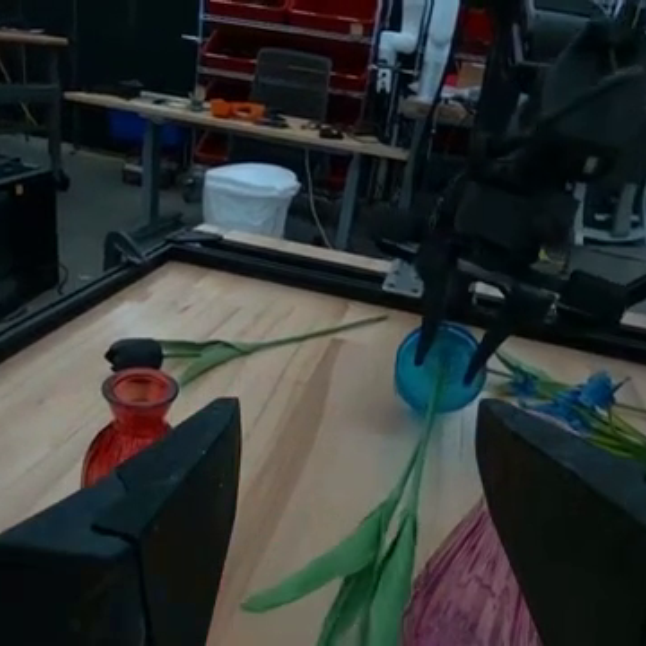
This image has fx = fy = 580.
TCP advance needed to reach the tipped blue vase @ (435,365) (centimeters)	30.4
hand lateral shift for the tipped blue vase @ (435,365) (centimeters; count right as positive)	7.9
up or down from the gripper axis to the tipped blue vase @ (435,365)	down
